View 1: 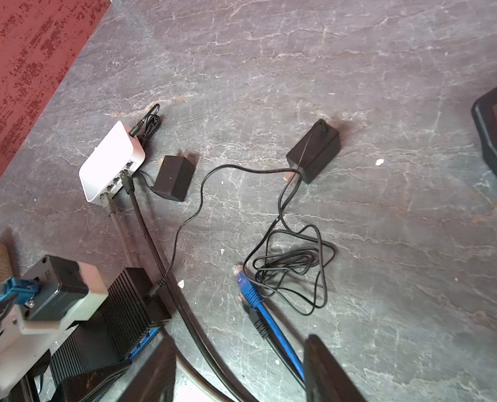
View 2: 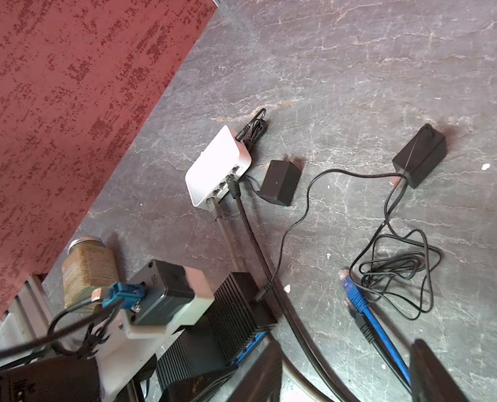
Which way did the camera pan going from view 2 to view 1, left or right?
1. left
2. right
2
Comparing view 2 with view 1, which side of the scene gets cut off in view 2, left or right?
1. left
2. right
2
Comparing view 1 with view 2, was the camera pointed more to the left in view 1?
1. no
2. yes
1
